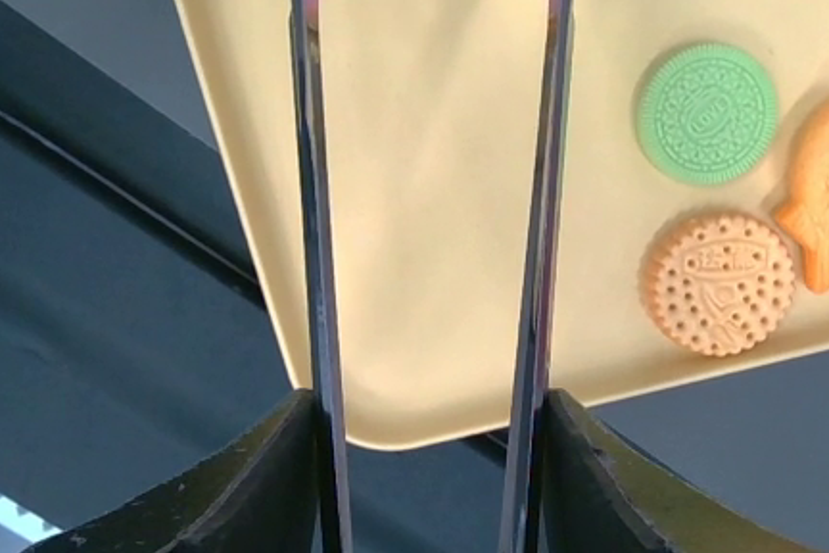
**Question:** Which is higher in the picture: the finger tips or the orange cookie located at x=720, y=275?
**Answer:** the orange cookie located at x=720, y=275

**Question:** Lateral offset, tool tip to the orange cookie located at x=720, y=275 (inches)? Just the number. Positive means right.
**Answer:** +3.7

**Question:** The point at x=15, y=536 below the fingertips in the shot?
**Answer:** yes

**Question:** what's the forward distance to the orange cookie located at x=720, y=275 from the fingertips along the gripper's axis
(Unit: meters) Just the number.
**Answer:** 0.084

